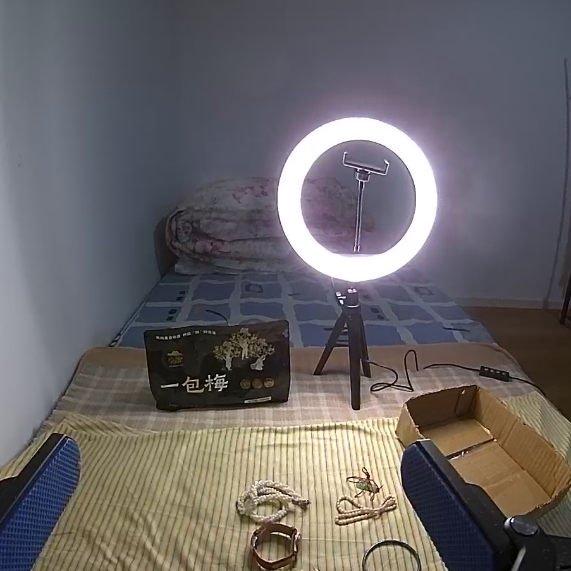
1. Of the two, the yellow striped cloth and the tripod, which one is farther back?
The tripod
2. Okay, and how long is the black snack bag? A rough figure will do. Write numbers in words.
Twenty-four centimetres
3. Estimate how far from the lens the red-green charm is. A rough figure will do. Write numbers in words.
Forty-eight centimetres
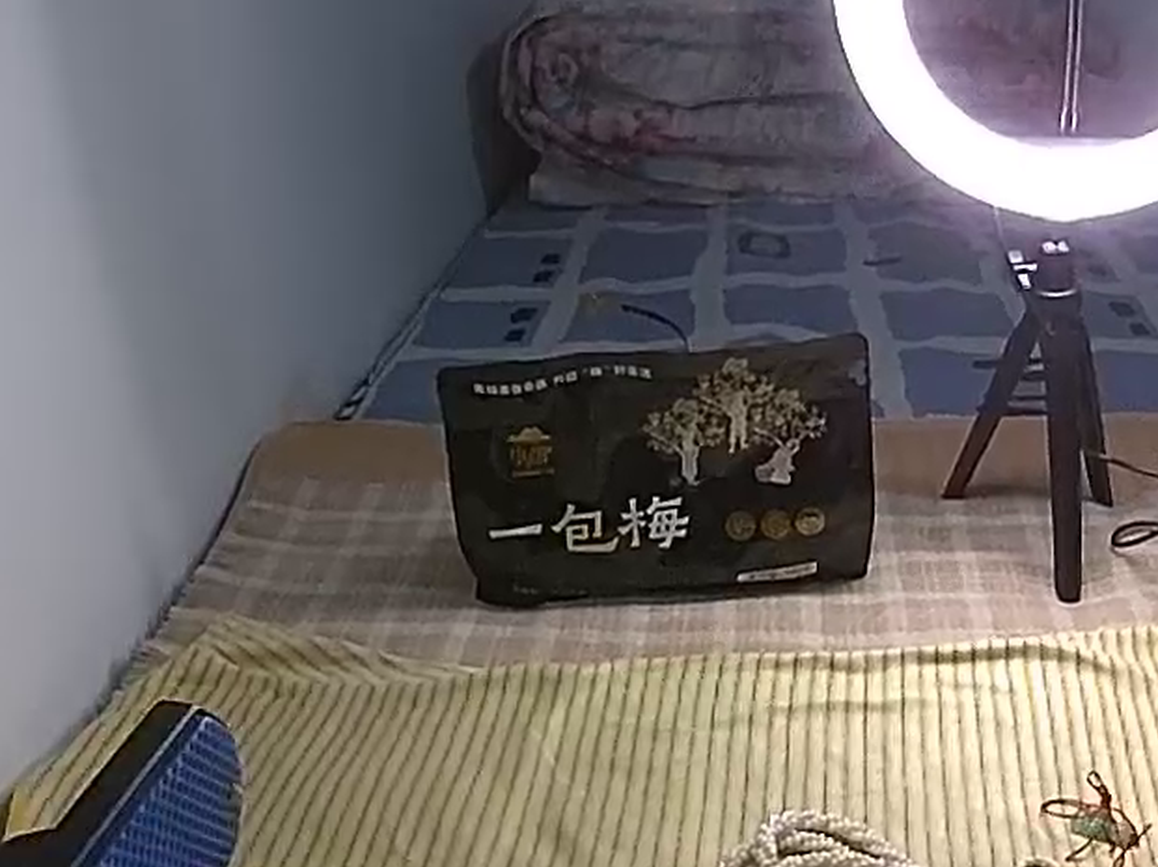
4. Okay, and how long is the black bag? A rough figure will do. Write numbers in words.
Twenty-four centimetres
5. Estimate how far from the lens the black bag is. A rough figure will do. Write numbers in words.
Sixty-four centimetres
